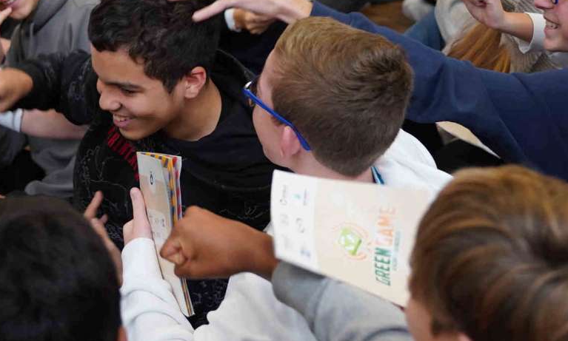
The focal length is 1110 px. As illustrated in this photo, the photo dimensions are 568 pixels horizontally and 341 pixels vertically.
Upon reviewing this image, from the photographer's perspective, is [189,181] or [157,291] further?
[189,181]

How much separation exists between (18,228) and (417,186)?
25.1 inches

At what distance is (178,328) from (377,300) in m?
0.28

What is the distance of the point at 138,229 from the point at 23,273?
1.53 feet

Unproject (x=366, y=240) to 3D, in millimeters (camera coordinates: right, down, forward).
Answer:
(91, 76, 1239)

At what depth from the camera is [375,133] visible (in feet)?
4.92

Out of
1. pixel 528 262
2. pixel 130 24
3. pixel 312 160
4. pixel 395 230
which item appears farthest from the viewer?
pixel 130 24

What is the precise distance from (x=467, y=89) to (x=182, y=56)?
51cm

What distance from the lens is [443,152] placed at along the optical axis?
108 inches

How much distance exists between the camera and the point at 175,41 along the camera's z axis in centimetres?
197

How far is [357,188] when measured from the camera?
1272 millimetres

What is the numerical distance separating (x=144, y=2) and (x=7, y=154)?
102 centimetres

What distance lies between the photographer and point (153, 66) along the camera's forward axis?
196cm

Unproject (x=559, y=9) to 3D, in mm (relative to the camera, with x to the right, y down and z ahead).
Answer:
(553, -324, 2251)

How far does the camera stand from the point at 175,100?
79.3 inches

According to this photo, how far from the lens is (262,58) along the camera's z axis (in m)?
3.27

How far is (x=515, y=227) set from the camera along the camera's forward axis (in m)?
0.97

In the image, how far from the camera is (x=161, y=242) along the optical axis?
1941 millimetres

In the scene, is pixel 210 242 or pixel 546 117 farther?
pixel 546 117

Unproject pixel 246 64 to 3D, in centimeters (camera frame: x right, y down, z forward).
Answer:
(-11, -31, 329)

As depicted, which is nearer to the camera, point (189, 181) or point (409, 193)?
point (409, 193)

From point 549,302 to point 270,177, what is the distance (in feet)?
3.66

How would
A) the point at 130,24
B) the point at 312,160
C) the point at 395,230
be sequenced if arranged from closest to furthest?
1. the point at 395,230
2. the point at 312,160
3. the point at 130,24
